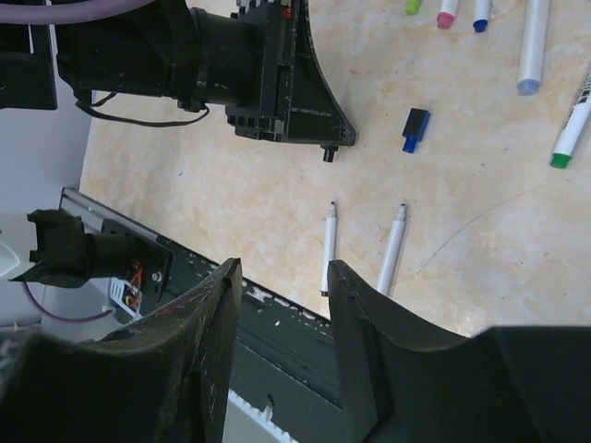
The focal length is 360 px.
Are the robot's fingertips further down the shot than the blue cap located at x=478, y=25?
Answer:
Yes.
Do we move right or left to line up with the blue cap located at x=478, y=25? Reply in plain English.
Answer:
Right for the blue cap located at x=478, y=25.
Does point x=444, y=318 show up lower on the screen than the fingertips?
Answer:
Yes.
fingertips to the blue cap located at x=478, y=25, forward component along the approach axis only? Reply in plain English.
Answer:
Looks like 7.7 inches.
